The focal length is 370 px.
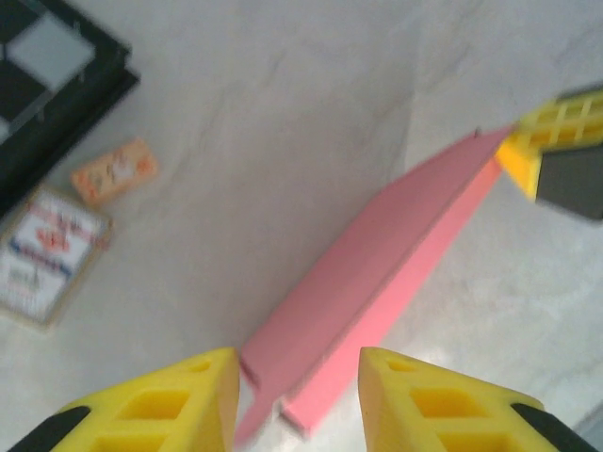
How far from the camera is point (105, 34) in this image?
271mm

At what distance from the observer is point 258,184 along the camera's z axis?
0.324 m

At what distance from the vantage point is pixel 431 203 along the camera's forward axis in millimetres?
202

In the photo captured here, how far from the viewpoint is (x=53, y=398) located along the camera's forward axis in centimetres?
26.2

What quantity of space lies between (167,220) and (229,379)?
242 mm

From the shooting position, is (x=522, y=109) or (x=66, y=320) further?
(x=522, y=109)

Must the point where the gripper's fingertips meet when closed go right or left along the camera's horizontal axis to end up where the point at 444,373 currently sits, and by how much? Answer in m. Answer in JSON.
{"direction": "right", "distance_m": 0.029}

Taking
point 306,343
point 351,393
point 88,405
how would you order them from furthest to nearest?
point 351,393, point 306,343, point 88,405

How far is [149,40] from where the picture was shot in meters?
0.322

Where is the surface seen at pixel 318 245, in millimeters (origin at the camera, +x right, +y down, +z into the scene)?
(20, 16, 328)

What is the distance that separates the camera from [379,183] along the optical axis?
352 mm

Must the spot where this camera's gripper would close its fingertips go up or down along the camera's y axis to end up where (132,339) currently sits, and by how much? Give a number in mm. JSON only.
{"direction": "down", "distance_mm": 51}

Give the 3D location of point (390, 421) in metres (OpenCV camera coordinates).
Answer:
(0.017, 0.034, 0.065)

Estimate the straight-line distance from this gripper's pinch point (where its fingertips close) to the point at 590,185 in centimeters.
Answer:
18.0

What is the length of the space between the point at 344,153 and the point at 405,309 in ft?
0.507

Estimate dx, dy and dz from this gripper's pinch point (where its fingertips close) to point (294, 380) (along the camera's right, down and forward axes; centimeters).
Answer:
(-0.2, 2.9, 6.2)

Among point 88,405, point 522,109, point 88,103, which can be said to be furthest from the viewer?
point 522,109

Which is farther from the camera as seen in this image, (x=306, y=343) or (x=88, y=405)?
(x=306, y=343)

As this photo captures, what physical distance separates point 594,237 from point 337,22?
36.3 cm

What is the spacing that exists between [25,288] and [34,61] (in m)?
0.159

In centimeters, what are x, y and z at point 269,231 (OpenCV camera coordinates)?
(-2.3, 0.3, 32.0)

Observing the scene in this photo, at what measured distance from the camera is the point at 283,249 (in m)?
0.320

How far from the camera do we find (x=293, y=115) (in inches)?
13.49

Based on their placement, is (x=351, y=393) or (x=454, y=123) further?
(x=454, y=123)

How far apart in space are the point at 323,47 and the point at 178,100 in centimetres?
15.1

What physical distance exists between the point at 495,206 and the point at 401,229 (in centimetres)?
22.6

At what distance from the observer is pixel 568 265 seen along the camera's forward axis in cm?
39.0
